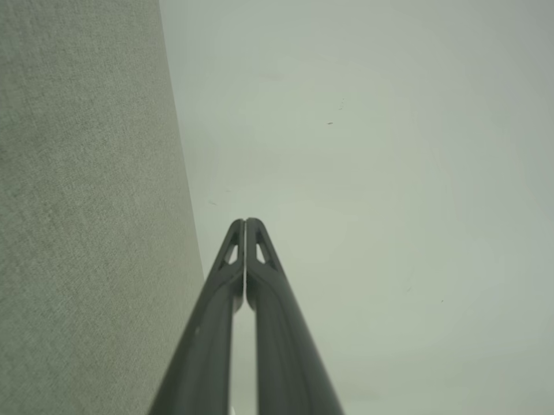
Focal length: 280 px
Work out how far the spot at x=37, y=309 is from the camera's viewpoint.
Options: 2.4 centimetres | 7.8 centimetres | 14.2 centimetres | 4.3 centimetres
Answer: 14.2 centimetres
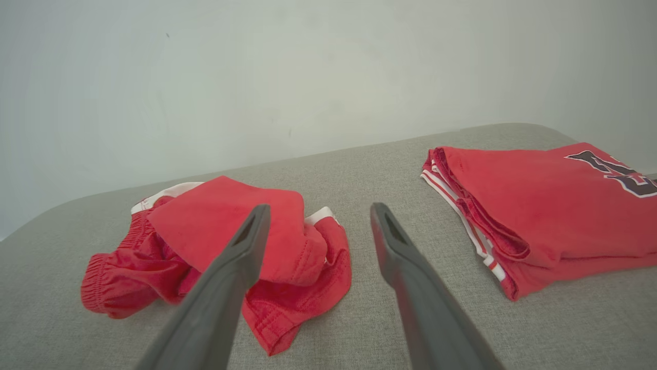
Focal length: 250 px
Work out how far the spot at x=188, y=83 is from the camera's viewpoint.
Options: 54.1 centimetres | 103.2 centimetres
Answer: 54.1 centimetres
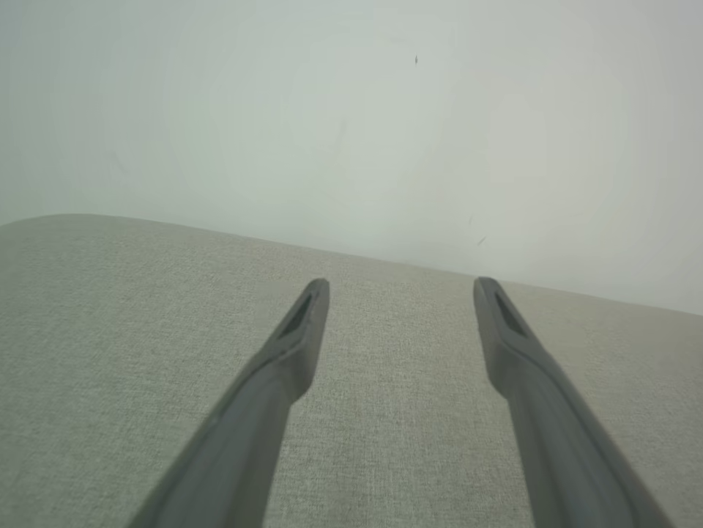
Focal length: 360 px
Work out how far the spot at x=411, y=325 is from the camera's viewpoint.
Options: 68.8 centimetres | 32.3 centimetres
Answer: 32.3 centimetres
